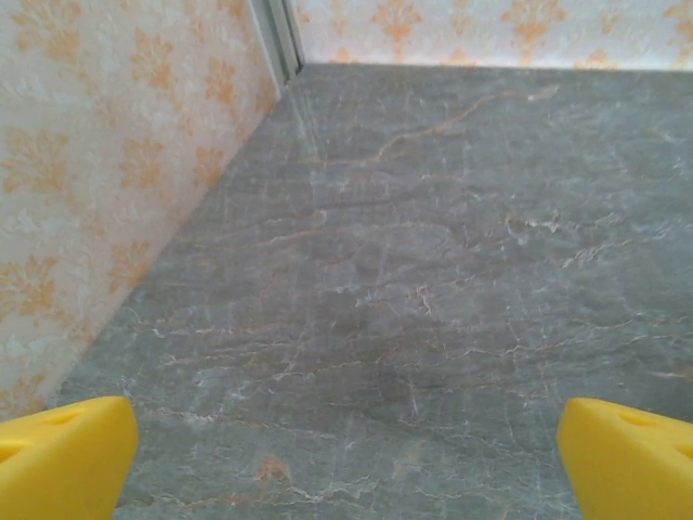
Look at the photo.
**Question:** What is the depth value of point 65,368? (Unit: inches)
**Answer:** 14.0

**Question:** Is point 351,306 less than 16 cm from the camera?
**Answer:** Nope.

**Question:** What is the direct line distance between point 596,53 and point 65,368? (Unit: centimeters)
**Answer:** 58.1

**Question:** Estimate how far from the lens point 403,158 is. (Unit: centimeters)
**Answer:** 38.1

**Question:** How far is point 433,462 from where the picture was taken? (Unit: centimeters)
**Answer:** 22.4

